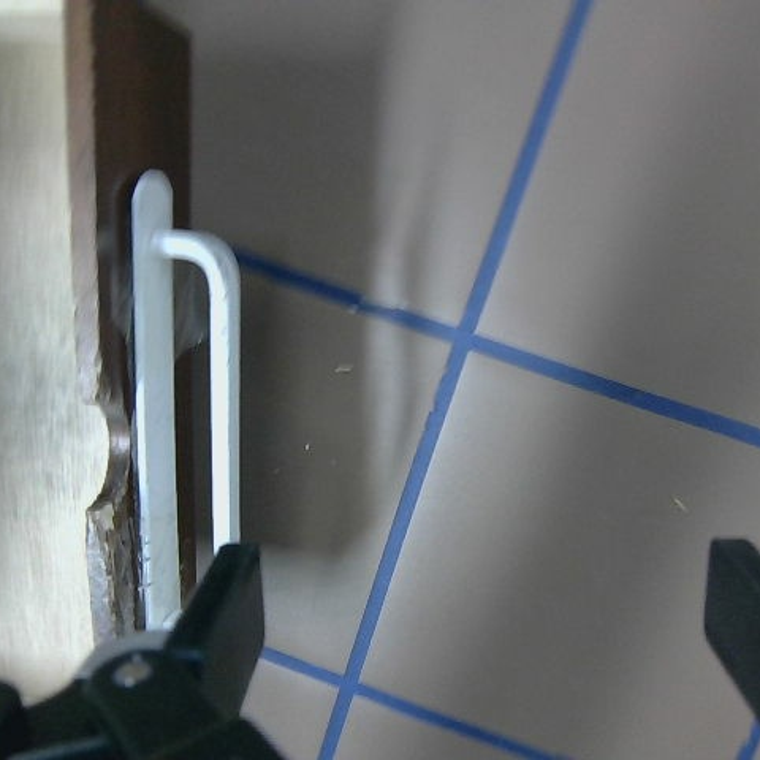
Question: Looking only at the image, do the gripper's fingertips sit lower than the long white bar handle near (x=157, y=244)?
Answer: yes

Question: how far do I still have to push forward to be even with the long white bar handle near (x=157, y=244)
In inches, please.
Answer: 5.0 in

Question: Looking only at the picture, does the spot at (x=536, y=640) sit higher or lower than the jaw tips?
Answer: lower

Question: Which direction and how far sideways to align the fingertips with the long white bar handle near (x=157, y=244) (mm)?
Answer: left by 115 mm

